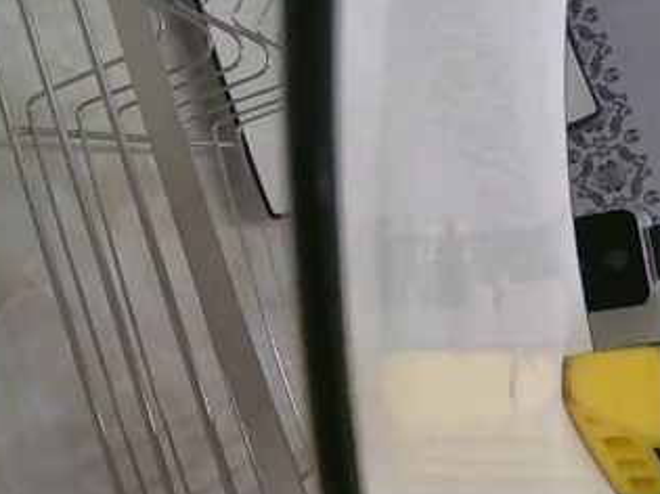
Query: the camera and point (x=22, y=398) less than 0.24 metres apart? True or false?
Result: False.
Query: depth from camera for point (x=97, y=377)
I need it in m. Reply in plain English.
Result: It's 0.364 metres away.
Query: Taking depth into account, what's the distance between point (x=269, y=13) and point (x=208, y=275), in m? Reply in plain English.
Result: approx 0.286 metres
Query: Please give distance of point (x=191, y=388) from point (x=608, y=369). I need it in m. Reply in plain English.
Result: It's about 0.221 metres.
